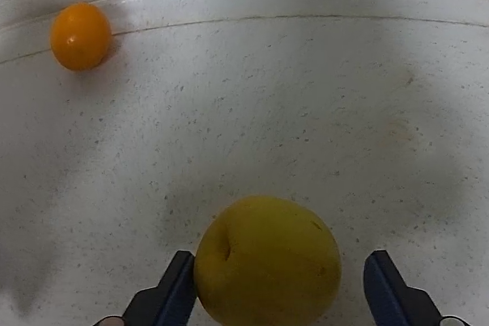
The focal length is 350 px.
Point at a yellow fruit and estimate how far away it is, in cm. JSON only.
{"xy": [268, 268], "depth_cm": 9.4}
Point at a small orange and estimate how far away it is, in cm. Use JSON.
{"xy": [79, 35], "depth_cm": 13.5}
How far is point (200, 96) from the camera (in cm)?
15.8
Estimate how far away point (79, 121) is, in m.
0.151
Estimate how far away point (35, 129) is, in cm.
14.8
